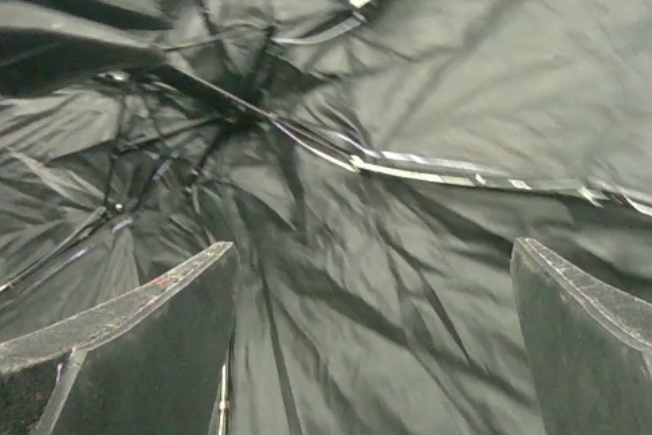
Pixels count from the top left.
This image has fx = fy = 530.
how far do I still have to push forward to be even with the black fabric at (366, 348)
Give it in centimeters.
approx. 2.7 centimeters
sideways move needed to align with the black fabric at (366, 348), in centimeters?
left by 0.8 centimeters
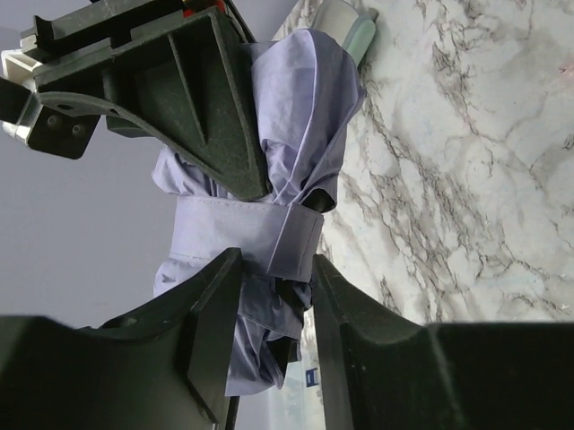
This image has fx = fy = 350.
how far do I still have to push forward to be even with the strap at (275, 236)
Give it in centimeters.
approx. 0.9 centimeters
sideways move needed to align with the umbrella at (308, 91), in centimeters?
right by 1.4 centimeters
